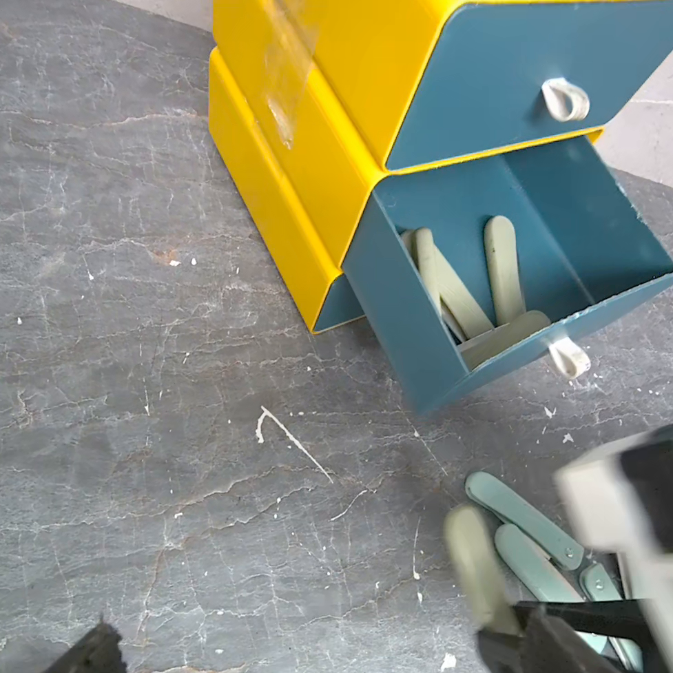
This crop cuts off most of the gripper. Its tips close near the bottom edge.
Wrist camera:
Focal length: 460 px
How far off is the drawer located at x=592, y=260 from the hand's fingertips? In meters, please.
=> 0.331 m
